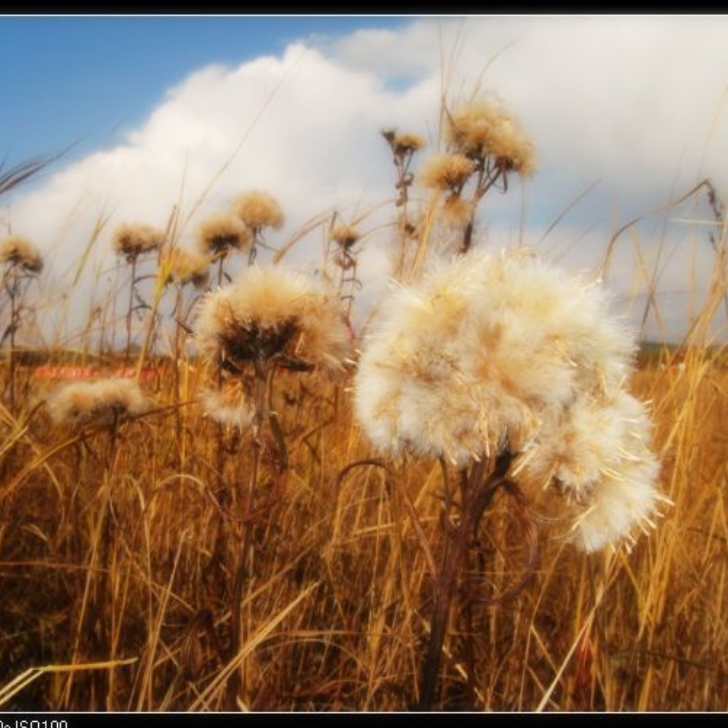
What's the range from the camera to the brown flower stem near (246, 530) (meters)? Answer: 0.511
